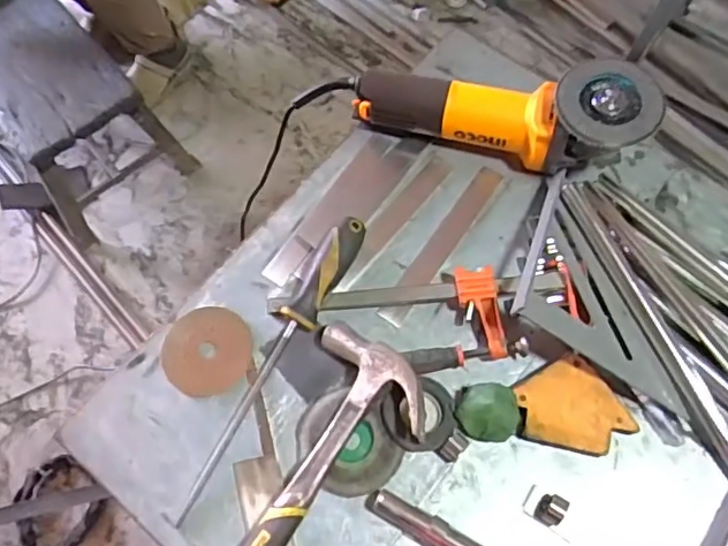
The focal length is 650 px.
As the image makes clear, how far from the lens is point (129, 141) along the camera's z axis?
1816mm

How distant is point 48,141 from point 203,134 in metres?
0.532

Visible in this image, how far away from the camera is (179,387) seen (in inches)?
23.08

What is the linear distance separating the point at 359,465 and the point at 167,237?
4.091ft

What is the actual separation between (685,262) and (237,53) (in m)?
1.555

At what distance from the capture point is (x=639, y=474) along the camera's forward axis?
549 millimetres

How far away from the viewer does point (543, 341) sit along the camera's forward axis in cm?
59.1

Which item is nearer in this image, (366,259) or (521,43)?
(366,259)

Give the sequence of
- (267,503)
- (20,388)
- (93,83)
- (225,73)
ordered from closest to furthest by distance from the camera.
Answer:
(267,503) → (93,83) → (20,388) → (225,73)

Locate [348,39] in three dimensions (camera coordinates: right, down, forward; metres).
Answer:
(-0.046, -0.687, 1.911)

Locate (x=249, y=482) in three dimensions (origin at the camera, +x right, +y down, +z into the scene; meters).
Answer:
(-0.097, 0.177, 0.550)

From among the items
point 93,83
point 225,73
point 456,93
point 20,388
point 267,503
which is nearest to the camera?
point 267,503

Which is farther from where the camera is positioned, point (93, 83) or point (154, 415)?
point (93, 83)

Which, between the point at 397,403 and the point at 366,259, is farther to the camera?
the point at 366,259

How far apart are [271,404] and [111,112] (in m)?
0.941

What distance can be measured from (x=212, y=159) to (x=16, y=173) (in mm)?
527

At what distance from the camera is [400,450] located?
55.1 cm

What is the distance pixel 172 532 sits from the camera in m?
0.538

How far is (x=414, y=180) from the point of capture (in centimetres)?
67.0

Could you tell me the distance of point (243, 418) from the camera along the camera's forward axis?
57.9cm

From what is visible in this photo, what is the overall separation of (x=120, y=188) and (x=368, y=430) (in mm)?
1344

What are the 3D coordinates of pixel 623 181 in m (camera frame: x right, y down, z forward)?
(0.269, -0.095, 0.669)

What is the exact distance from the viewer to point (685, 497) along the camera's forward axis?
0.541 meters
